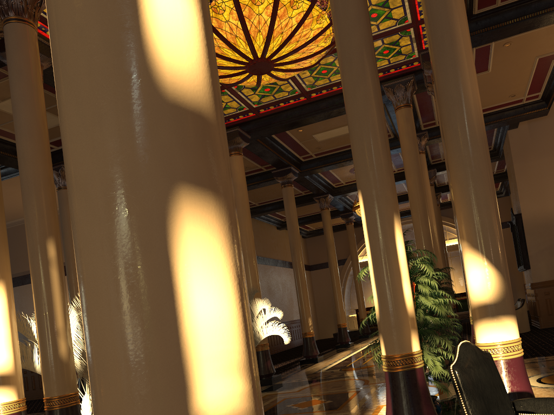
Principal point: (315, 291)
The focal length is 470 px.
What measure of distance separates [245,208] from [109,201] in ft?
33.4

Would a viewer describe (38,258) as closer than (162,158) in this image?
No

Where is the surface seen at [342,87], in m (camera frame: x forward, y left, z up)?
(4.39, -0.24, 1.90)

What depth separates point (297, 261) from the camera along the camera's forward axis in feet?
46.0

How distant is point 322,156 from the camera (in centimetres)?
1444

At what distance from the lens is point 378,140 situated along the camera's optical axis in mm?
4211

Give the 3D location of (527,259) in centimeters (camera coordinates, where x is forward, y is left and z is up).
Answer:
(1370, -619, 94)

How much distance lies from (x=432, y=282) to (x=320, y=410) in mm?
2774

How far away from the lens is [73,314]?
640 cm

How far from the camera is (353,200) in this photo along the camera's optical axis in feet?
68.8

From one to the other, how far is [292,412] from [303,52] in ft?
19.1

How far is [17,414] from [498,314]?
5488mm

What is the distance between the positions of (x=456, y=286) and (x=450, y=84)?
21.9 meters

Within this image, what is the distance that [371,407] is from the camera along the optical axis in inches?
254

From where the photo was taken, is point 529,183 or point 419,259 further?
point 529,183

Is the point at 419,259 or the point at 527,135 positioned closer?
the point at 419,259

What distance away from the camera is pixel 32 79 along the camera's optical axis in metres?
5.55

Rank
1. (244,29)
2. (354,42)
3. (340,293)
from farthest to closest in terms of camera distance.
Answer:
1. (340,293)
2. (244,29)
3. (354,42)

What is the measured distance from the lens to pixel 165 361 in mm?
867

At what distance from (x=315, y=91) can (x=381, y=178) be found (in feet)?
22.3

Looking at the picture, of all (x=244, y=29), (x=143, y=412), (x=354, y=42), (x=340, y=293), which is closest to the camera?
(x=143, y=412)

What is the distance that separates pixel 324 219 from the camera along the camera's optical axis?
18.0 m

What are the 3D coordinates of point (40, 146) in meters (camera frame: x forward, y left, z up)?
(5.52, 3.23, 1.70)
